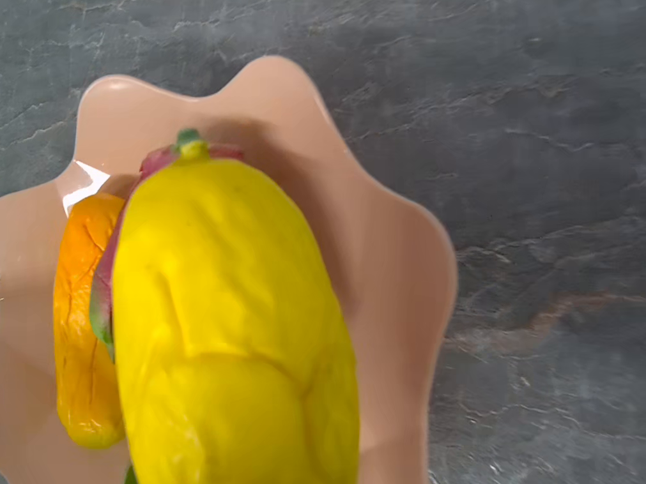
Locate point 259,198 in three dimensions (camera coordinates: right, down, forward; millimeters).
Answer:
(-12, -7, 80)

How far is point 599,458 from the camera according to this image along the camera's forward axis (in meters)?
0.18

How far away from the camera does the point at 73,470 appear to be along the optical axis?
209 millimetres

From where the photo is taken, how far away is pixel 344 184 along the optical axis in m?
0.19

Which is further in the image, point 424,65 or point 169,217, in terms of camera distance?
point 424,65

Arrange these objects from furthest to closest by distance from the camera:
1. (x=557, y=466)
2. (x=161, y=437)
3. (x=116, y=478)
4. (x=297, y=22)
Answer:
(x=297, y=22)
(x=116, y=478)
(x=557, y=466)
(x=161, y=437)

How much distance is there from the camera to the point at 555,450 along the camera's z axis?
189 mm

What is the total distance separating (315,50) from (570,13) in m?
0.12

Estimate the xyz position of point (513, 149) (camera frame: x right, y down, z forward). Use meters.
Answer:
(0.087, -0.039, 0.220)

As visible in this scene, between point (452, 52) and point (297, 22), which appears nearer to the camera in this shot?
point (452, 52)

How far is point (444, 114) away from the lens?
0.23 metres

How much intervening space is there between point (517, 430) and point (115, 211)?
209 millimetres

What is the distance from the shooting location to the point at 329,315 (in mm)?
83

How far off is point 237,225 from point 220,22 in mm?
252

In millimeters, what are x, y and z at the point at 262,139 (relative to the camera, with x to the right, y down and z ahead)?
(-29, -44, 200)

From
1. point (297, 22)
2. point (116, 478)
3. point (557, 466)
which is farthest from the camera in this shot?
point (297, 22)

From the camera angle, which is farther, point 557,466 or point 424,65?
point 424,65

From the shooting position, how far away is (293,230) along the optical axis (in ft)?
0.27

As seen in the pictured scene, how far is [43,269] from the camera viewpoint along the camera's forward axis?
237 millimetres

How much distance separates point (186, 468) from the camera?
65 millimetres

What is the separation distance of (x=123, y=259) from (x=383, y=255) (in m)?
0.11

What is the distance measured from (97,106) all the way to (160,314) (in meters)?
0.19

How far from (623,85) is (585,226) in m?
0.06
